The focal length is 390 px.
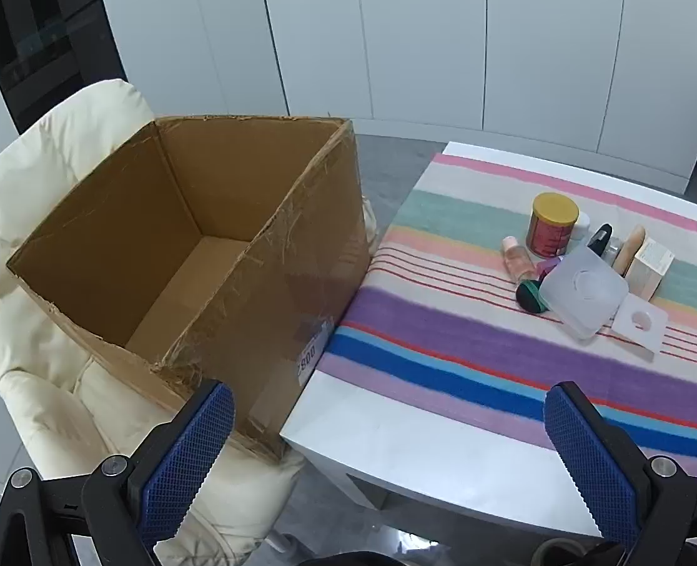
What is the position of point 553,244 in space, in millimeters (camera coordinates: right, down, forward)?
(236, -44, 396)

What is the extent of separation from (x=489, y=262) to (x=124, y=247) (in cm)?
46.0

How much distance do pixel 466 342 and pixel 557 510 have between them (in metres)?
0.186

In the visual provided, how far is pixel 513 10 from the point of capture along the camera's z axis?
3.085 ft

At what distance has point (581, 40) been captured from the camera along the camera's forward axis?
0.902 m

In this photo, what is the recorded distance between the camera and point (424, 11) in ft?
3.527

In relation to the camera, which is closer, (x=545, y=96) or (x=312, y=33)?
(x=545, y=96)

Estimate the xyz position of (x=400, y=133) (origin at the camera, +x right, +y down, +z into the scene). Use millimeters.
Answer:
(211, -631, 1519)

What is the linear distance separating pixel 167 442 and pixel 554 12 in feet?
4.587

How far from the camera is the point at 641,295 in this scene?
346 millimetres

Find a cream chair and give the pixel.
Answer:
(16, 242)

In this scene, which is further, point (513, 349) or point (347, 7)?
point (347, 7)

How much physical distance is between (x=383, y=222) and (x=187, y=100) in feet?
2.618

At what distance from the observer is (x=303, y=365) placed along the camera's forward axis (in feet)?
1.126

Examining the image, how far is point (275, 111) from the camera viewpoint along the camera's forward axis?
157.4 centimetres

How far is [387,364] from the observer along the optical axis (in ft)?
1.180

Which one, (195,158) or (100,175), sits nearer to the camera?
(100,175)

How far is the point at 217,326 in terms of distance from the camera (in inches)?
8.85
